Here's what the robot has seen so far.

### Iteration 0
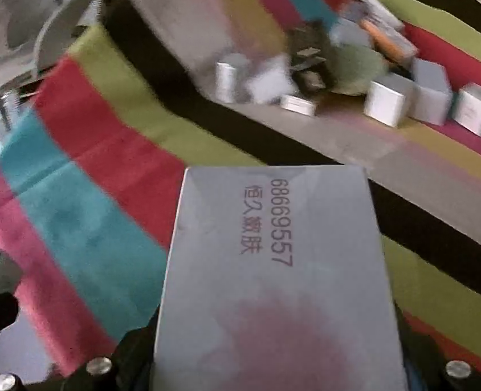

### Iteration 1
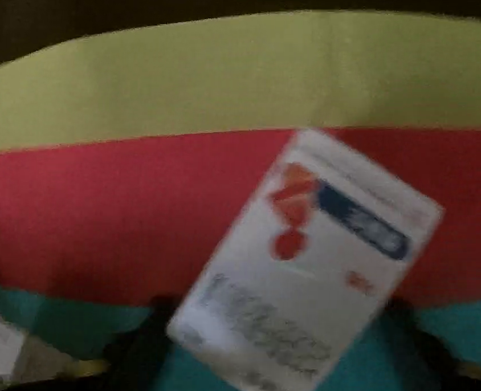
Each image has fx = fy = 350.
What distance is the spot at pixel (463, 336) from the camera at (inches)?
3.9 inches.
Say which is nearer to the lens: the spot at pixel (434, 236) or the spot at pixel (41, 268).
The spot at pixel (434, 236).
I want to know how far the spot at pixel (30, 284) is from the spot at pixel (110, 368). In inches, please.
3.9 inches.
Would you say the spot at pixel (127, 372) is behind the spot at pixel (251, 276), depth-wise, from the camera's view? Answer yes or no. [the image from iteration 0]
No.
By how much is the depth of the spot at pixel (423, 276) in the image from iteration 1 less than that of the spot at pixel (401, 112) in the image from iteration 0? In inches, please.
8.2 inches.
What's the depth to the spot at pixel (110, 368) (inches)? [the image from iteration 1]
3.2 inches.
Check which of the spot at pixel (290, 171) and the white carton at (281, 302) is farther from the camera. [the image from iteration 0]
The spot at pixel (290, 171).
